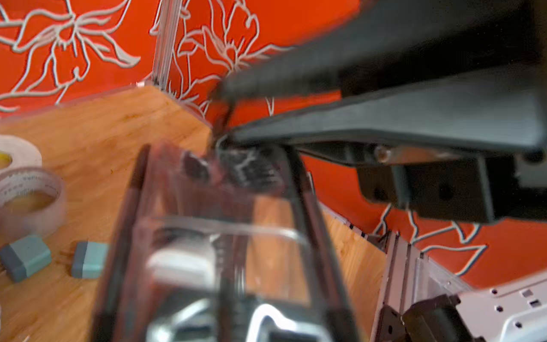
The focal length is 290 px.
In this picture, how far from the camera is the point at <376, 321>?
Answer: ~0.513 meters
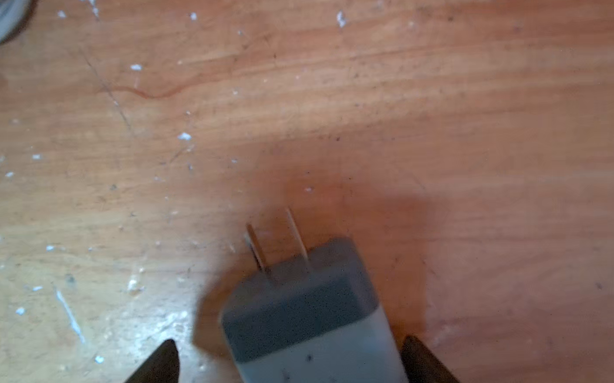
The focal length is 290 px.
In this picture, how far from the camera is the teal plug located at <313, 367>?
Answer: ~0.073 meters
